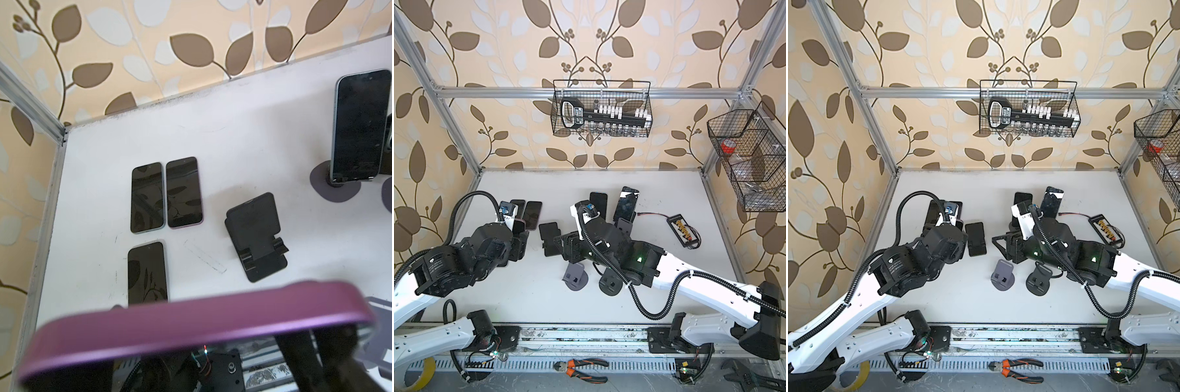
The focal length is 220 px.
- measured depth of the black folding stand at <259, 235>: 30.8 centimeters.
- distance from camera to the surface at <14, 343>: 40.7 centimeters.
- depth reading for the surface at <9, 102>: 52.2 centimeters.
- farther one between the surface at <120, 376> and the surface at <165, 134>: The surface at <165, 134>.
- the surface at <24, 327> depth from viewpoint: 42.2 centimeters.
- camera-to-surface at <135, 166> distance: 51.9 centimeters.
